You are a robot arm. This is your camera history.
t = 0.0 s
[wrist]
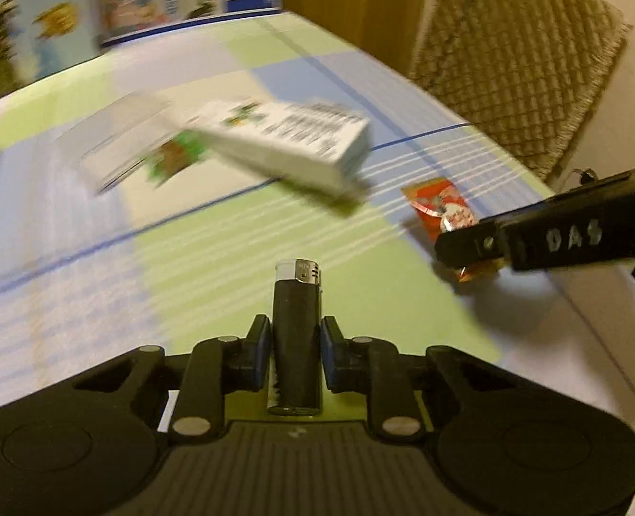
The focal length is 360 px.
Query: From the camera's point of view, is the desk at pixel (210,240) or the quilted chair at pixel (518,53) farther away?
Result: The quilted chair, by depth.
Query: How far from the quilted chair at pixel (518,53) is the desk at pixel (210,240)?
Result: Around 697 mm.
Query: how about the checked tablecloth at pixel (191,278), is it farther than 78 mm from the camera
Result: yes
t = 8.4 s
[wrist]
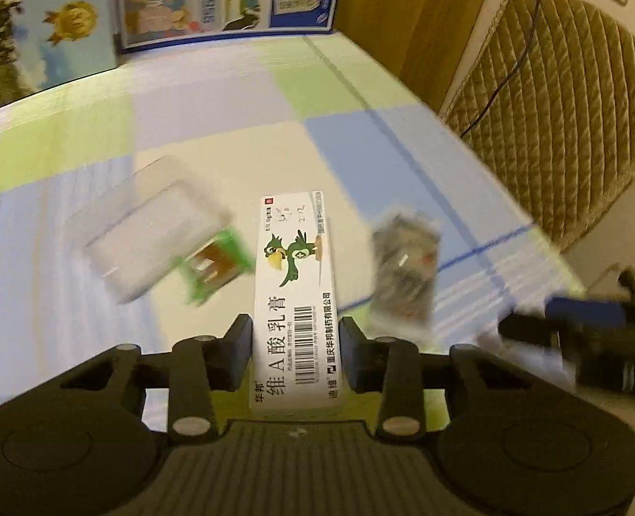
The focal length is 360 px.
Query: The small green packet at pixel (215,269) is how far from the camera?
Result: 198 mm, roughly.
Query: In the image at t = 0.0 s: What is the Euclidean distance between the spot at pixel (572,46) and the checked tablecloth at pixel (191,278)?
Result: The distance is about 711 mm.
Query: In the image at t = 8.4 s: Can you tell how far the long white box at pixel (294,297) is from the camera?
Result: 155 mm from the camera.
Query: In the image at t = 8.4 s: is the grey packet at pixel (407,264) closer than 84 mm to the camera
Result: no
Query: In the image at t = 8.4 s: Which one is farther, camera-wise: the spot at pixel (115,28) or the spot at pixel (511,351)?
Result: The spot at pixel (115,28) is further away.
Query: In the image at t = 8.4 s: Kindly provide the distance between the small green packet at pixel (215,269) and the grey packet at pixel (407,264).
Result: Around 112 mm.
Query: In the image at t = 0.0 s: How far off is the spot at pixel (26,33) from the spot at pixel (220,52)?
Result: 263 mm
